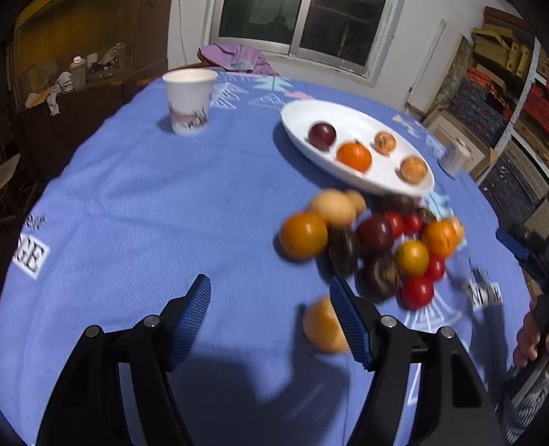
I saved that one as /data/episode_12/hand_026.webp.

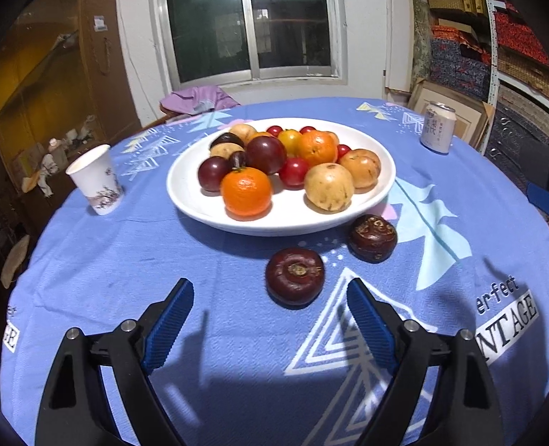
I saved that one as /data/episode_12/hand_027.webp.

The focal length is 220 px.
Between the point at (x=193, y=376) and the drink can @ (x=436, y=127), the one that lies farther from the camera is the drink can @ (x=436, y=127).
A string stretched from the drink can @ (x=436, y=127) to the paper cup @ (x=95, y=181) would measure 533 millimeters.
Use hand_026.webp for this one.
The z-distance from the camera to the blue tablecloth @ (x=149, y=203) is 178 millimeters.
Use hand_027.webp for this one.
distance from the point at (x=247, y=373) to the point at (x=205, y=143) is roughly 283 millimeters
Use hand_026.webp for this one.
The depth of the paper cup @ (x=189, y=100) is 226 millimeters.
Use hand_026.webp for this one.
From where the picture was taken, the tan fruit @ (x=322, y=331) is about 121 millimeters away.
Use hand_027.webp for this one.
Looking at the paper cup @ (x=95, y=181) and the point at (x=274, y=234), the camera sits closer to the point at (x=274, y=234).
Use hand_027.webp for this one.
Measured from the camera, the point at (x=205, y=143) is 286 millimeters away.
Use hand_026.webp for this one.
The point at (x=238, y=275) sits 158 millimeters from the camera.
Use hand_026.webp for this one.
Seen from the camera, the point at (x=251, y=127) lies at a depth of 307 millimeters.
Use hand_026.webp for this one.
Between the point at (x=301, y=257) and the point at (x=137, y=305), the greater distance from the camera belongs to the point at (x=301, y=257).
